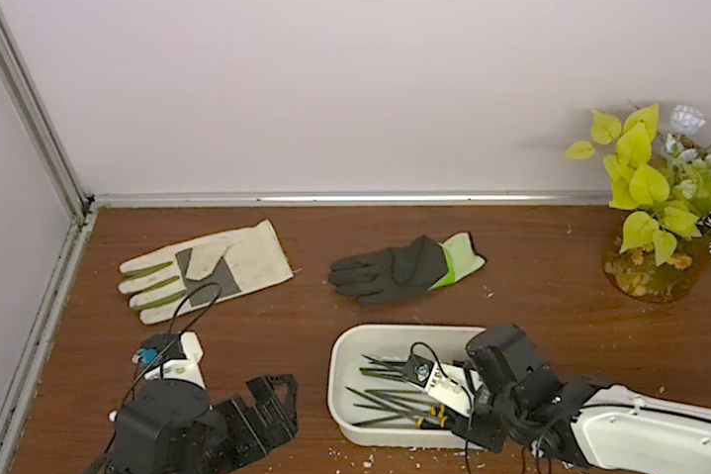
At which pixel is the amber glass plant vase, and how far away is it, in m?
(635, 272), 1.097 m
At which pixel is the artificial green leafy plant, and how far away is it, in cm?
(660, 203), 94.5 cm
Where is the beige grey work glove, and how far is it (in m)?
(163, 283), 1.125 m
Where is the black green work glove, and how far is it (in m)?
(405, 271), 1.127 m
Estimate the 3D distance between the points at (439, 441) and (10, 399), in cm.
63.9
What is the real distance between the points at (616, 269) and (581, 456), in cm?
51.4
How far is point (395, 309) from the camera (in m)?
1.10
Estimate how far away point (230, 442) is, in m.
0.66
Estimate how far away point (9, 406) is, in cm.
105.2
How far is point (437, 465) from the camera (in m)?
0.94
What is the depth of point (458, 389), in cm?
82.1
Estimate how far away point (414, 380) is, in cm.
82.6
